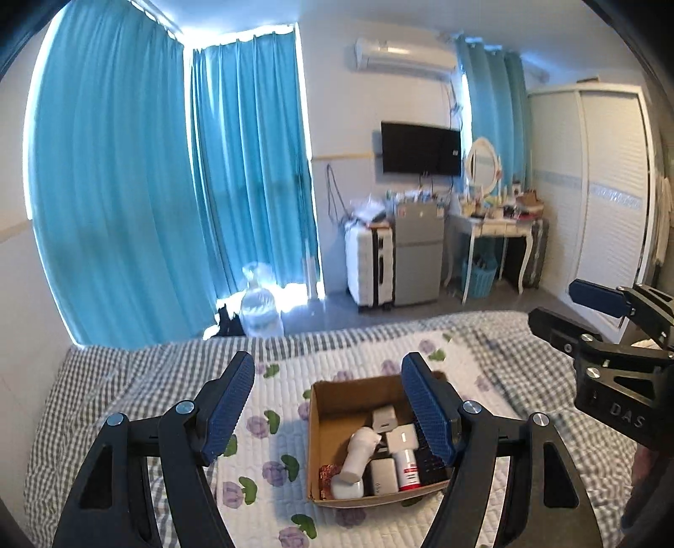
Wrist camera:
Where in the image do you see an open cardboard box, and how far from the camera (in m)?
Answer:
(327, 394), 0.4 m
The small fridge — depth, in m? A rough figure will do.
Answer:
1.8 m
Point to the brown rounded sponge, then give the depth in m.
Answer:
I don't see the brown rounded sponge anywhere in the frame.
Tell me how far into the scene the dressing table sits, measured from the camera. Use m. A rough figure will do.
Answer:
1.7 m
